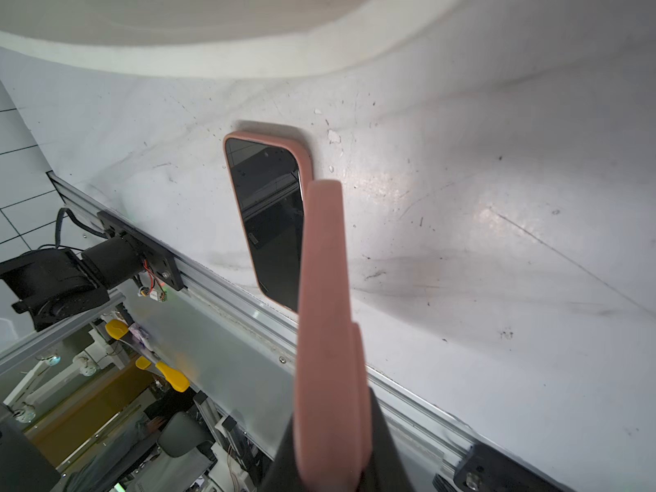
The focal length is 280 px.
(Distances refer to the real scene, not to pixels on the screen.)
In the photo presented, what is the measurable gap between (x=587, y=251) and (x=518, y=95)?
69mm

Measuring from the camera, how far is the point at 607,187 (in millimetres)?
101

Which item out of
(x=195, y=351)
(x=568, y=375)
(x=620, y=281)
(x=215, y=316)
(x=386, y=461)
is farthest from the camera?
(x=195, y=351)

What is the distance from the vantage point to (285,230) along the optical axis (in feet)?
0.685

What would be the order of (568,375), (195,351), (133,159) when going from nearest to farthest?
(568,375), (133,159), (195,351)

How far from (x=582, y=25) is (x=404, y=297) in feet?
0.466

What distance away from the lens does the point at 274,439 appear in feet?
1.773

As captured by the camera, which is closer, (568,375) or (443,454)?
(568,375)

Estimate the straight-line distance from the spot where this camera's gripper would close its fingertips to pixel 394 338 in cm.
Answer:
12.4

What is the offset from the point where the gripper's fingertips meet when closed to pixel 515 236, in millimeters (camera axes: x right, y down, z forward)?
(85, -55, 32)

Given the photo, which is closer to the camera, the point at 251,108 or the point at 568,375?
the point at 568,375

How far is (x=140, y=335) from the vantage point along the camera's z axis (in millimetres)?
767

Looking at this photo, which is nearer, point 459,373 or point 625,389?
point 625,389

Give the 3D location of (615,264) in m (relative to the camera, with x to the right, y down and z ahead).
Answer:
(0.120, 0.007, 0.110)

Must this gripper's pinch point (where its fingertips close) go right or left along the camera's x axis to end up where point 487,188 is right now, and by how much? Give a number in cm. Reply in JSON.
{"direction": "right", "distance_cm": 7.0}

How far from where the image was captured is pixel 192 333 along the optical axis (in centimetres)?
51.4

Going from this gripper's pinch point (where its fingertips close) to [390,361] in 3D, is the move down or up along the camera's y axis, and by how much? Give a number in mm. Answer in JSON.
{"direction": "down", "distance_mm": 38}

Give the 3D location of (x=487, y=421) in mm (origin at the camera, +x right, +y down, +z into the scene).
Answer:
(115, 118, 194)

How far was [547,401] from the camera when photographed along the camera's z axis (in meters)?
0.158

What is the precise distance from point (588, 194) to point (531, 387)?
0.373 ft

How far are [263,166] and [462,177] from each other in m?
0.125

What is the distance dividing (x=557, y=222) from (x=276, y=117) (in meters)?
0.157

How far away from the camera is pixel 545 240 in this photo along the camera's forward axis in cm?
12.1

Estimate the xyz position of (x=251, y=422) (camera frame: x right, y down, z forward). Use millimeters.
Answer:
(-156, 340, 573)

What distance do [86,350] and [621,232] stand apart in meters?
1.615

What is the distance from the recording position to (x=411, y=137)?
0.437 ft

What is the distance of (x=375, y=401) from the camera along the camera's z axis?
84 millimetres
